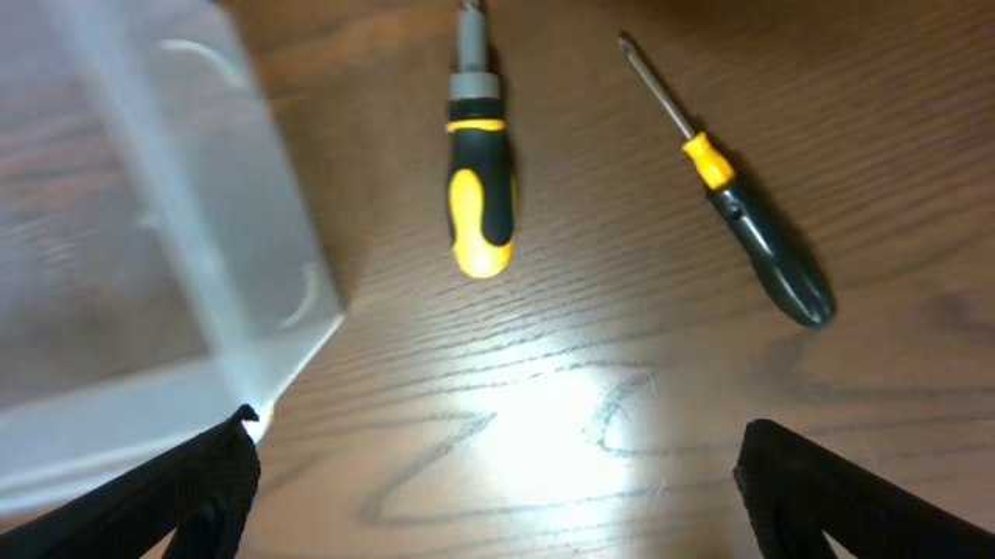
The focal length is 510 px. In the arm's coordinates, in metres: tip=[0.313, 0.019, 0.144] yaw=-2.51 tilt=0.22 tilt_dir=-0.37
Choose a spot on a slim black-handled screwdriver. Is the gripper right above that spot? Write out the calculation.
Slim black-handled screwdriver: at (747, 218)
Where the gripper would land: (533, 274)
Offset right in the picture ≈ 0.088 m
Offset up in the picture ≈ 0.032 m
Picture right, in the arm's axes = (cos(yaw), sin(yaw)) = (cos(-2.51), sin(-2.51)) = (-0.807, -0.590)
Picture up, in the arm's axes = (-sin(yaw), cos(yaw)) = (0.590, -0.807)
Move = offset right × picture right + offset up × picture up = 0.088 × (-0.807, -0.590) + 0.032 × (0.590, -0.807) = (-0.052, -0.078) m
New position = tip + move = (0.313, 0.019) + (-0.052, -0.078) = (0.261, -0.059) m
Distance to move = √((-0.052)² + (-0.078)²) = 0.094 m
Lined up (within 0.02 m)? 0.094 ≥ 0.02, so no
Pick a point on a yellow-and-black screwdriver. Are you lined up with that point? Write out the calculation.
Yellow-and-black screwdriver: at (478, 196)
Where the gripper would land: (533, 274)
Offset right in the picture ≈ -0.022 m
Offset up in the picture ≈ 0.040 m
Picture right, in the arm's axes = (cos(yaw), sin(yaw)) = (cos(-2.51), sin(-2.51)) = (-0.807, -0.590)
Picture up, in the arm's axes = (-sin(yaw), cos(yaw)) = (0.590, -0.807)
Move = offset right × picture right + offset up × picture up = -0.022 × (-0.807, -0.590) + 0.040 × (0.590, -0.807) = (0.041, -0.019) m
New position = tip + move = (0.313, 0.019) + (0.041, -0.019) = (0.354, 0.000) m
Distance to move = √(0.041² + (-0.019)²) = 0.045 m
Lined up (within 0.02 m)? 0.045 ≥ 0.02, so no
